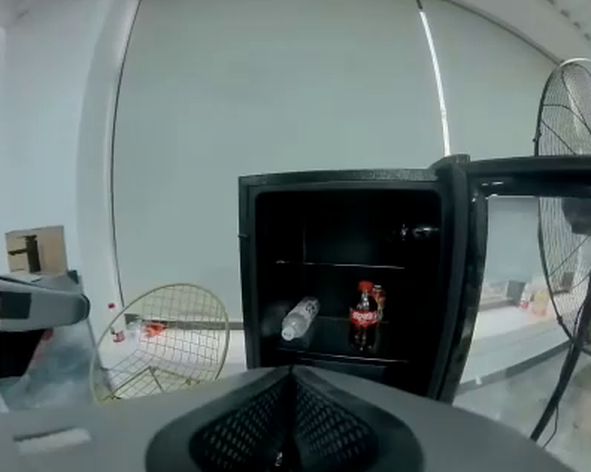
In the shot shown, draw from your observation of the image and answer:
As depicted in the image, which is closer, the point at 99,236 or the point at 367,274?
the point at 367,274

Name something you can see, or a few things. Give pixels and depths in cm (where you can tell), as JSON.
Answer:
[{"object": "round gold wire chair", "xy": [164, 329]}, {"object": "soda bottle", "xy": [364, 317], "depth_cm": 44.7}, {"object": "clear bottle", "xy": [299, 320]}, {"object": "black fridge", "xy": [339, 199]}]

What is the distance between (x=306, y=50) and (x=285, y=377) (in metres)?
1.266

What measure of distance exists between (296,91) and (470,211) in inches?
37.16

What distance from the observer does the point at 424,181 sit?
0.312m

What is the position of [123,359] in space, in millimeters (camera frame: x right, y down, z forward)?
(-789, 544, 776)

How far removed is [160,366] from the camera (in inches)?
30.65

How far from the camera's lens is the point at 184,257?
97.8 cm

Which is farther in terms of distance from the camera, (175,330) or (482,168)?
(175,330)

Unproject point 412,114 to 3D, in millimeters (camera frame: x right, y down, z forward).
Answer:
(558, -593, 951)

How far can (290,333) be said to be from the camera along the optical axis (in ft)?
1.580

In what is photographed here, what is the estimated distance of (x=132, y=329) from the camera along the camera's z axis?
0.962 meters

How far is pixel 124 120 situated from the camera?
3.050 ft

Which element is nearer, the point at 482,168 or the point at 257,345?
the point at 482,168

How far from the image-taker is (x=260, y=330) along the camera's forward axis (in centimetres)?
41.3

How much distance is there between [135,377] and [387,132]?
64.72 inches

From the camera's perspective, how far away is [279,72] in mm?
926

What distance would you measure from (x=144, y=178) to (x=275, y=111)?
692 millimetres
